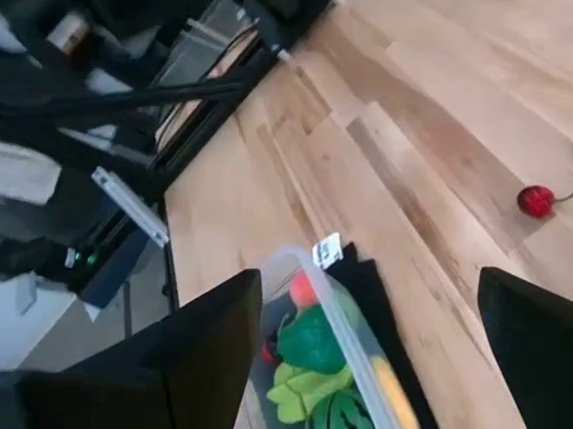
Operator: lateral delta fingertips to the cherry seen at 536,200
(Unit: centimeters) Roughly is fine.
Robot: 12 right
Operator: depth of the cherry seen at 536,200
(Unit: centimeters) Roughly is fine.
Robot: 28
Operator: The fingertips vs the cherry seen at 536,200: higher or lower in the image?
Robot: lower
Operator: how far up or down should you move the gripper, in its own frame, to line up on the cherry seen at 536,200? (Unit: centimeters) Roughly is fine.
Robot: 3 down
